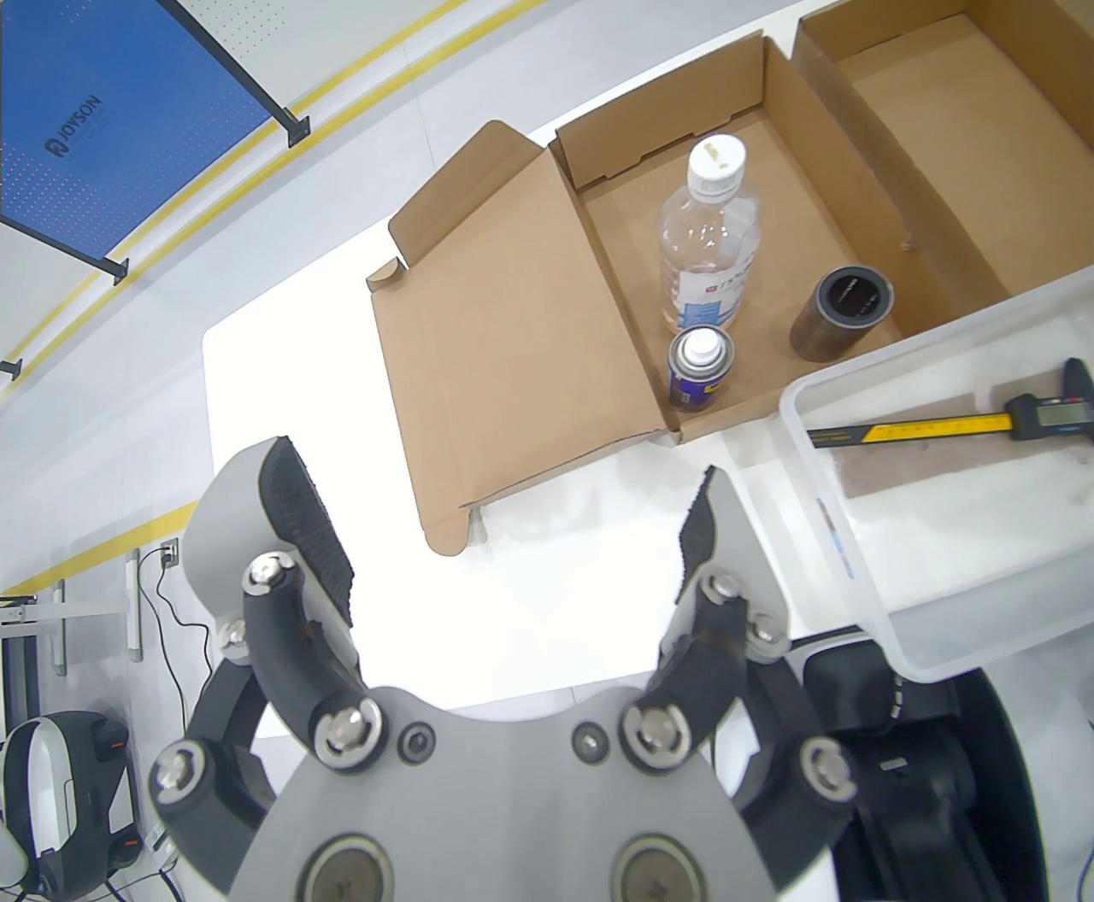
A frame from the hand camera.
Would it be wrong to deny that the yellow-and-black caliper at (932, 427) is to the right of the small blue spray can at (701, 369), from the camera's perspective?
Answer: yes
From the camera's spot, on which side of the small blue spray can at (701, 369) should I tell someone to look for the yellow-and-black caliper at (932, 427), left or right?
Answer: right
